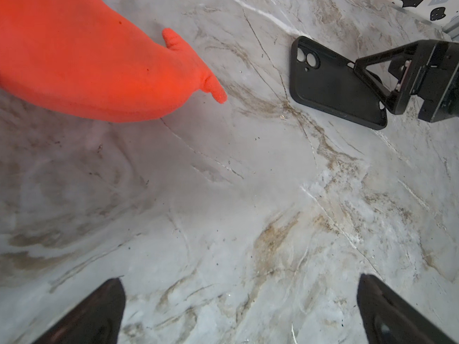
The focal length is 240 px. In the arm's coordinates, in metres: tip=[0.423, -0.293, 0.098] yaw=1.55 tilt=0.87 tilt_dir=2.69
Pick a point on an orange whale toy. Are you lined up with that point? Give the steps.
Orange whale toy: at (12, 23)
Where the gripper would land if lowered vertically: (186, 269)
Gap right in the picture ≈ -0.097 m
Gap up in the picture ≈ 0.103 m
Picture right, in the arm's axes = (cos(yaw), sin(yaw)) = (cos(1.55), sin(1.55)) = (0.021, 1.000)
Picture up, in the arm's axes = (-sin(yaw), cos(yaw)) = (-1.000, 0.021)
Move = gap right × picture right + gap up × picture up = -0.097 × (0.021, 1.000) + 0.103 × (-1.000, 0.021) = (-0.105, -0.095) m
Goal = tip + move = (0.423, -0.293) + (-0.105, -0.095) = (0.318, -0.388) m
Length of the move = √((-0.105)² + (-0.095)²) = 0.142 m
Lined up (within 0.02 m)? 0.142 ≥ 0.02, so no
